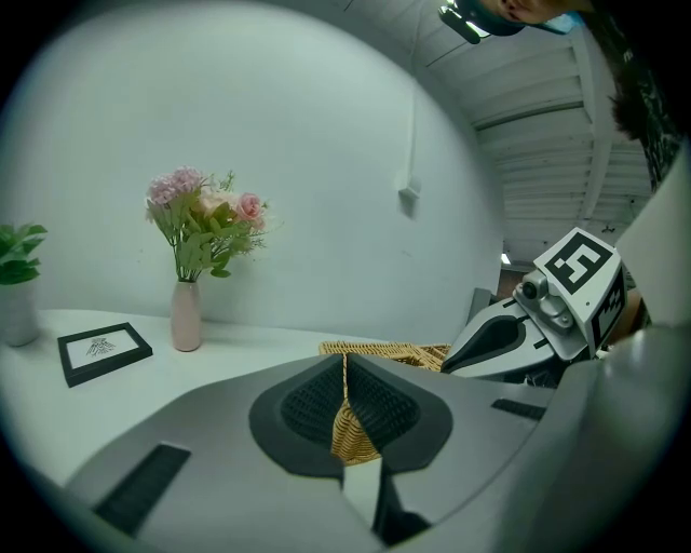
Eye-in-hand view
What depth would a depth sensor at the camera report for the spot at pixel (263,374), in centimetres? Digits only. 7.7
Quick sanity check: the spot at pixel (356,309) more than 30 centimetres out from the camera? yes
Along the viewing direction, how far away is the spot at pixel (293,190), in centimetres? Digits only. 41.6
Which one is closer up, the spot at pixel (290,220) or the spot at pixel (341,345)? spot at pixel (341,345)
